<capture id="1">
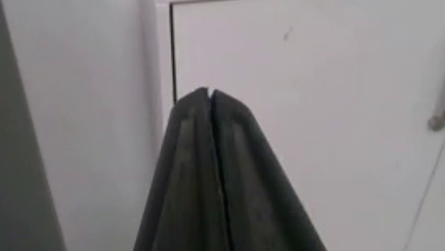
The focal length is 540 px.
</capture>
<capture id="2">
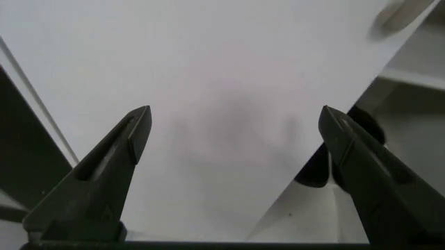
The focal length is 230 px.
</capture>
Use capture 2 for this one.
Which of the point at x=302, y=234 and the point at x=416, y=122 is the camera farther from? The point at x=302, y=234.
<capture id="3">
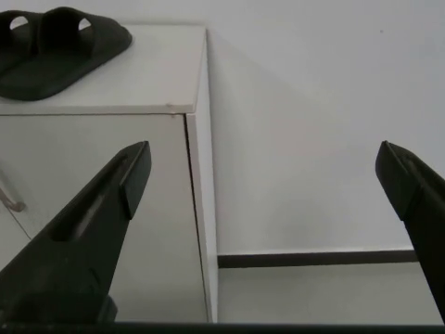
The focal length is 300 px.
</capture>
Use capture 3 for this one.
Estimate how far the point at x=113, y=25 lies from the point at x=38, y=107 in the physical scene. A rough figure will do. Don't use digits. Seventeen centimetres.
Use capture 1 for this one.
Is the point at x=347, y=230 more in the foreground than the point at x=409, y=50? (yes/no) No.
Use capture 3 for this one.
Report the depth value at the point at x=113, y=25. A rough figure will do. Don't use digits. Forty-two centimetres.
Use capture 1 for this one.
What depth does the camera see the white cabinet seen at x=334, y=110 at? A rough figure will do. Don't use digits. Thirty-nine centimetres.
